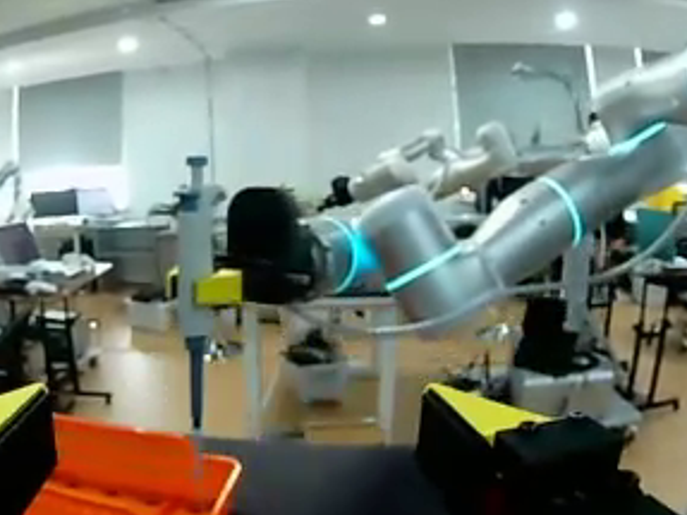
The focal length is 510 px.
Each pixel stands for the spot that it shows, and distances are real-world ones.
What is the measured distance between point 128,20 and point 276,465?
3.91 metres

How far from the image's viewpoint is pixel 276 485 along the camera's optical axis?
0.61 m

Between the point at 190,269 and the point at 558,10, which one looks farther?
the point at 558,10

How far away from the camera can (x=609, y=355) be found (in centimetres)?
214.7

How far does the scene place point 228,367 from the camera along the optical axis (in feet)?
9.95

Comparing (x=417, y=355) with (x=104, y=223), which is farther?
(x=104, y=223)

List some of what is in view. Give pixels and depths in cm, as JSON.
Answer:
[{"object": "pipette", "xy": [190, 329], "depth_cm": 39.2}]

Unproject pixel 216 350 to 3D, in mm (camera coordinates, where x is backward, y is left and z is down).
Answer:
(-3283, 825, 633)

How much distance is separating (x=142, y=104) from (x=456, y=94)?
344.2cm

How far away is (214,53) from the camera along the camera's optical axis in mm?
4964

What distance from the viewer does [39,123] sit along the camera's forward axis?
5.20m

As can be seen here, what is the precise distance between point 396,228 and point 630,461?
1907mm

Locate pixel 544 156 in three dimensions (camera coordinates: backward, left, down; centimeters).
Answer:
(-192.2, -82.8, -37.8)

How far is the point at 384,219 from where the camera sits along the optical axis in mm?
588

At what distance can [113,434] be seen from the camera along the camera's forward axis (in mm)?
552

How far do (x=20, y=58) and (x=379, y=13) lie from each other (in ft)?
11.42

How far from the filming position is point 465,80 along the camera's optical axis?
5.09m

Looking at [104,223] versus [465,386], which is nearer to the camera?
[465,386]
